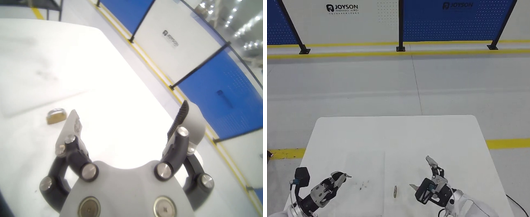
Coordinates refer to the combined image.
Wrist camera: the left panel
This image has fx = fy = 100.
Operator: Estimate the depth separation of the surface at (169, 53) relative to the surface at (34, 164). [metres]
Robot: 1.80 m
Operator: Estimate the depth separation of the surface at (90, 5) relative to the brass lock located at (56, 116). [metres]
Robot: 2.11 m
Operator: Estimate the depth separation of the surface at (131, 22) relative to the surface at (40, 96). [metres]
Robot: 1.96 m
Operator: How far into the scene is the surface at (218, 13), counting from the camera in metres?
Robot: 1.41 m
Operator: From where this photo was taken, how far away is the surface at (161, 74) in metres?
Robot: 2.22 m
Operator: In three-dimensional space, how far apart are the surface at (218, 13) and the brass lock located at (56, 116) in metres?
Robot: 2.49 m
